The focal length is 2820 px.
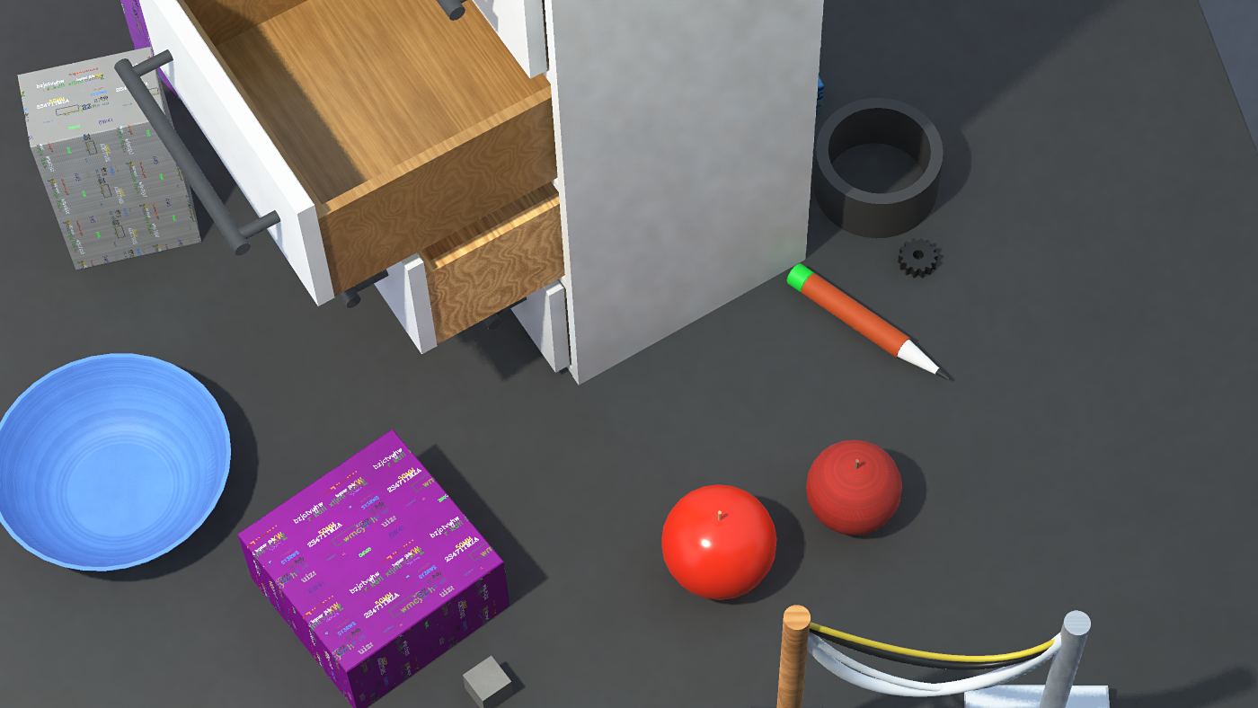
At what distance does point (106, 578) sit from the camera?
6.501 feet

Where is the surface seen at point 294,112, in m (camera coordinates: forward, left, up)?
(1.857, 0.221, 0.159)

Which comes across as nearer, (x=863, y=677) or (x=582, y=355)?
(x=863, y=677)

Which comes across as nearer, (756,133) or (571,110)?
(571,110)

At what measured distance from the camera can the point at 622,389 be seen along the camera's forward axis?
6.717ft

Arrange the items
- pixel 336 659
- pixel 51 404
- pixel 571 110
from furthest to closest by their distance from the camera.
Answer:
pixel 51 404 > pixel 336 659 > pixel 571 110

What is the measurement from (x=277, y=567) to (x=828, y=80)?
59.6 centimetres

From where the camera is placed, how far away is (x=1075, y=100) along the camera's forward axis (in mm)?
2163

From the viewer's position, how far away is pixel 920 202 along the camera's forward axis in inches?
81.97

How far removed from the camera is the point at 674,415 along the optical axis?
203.6 centimetres

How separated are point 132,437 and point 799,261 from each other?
506mm

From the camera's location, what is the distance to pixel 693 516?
75.55 inches

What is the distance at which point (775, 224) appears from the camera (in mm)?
2025

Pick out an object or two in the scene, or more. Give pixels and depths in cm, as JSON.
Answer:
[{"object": "block", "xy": [488, 684], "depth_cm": 191.2}, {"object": "box", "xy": [376, 570], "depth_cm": 189.9}]

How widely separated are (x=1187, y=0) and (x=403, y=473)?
29.32 inches

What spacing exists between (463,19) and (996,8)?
510 millimetres

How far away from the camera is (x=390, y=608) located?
1.89 metres

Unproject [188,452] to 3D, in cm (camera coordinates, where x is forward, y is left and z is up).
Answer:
(201.7, 31.6, -7.0)
